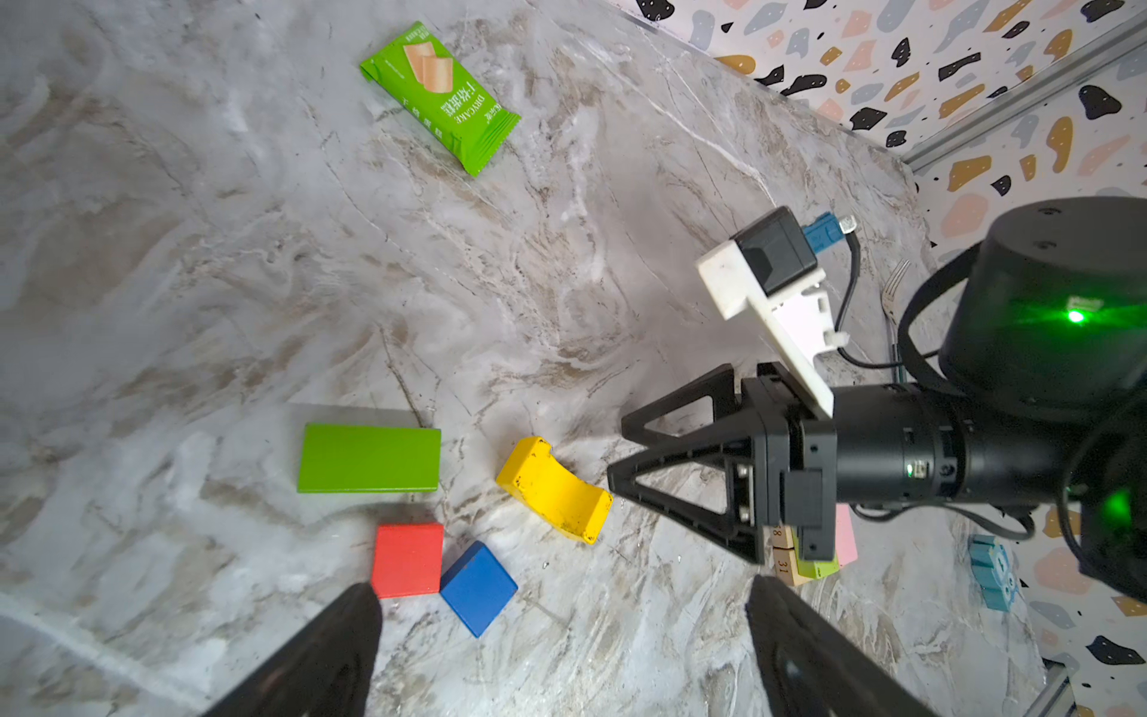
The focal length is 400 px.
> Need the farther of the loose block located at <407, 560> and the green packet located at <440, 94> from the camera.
The green packet.
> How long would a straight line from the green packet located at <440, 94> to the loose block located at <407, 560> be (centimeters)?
24.9 centimeters.
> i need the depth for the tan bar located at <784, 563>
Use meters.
0.318 meters.
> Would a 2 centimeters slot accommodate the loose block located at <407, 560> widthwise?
No.
